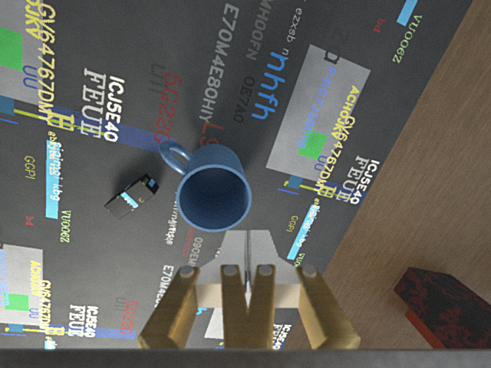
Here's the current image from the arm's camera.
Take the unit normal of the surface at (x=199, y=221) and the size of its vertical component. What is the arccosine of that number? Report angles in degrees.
90
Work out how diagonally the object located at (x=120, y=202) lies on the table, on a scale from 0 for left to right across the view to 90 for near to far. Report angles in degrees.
34
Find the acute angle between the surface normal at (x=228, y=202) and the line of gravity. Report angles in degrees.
90
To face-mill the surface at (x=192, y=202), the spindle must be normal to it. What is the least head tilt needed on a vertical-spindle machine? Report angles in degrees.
90
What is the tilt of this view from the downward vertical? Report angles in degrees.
23
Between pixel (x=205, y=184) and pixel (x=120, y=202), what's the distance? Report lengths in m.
0.11
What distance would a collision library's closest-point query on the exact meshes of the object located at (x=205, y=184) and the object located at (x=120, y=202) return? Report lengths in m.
0.04
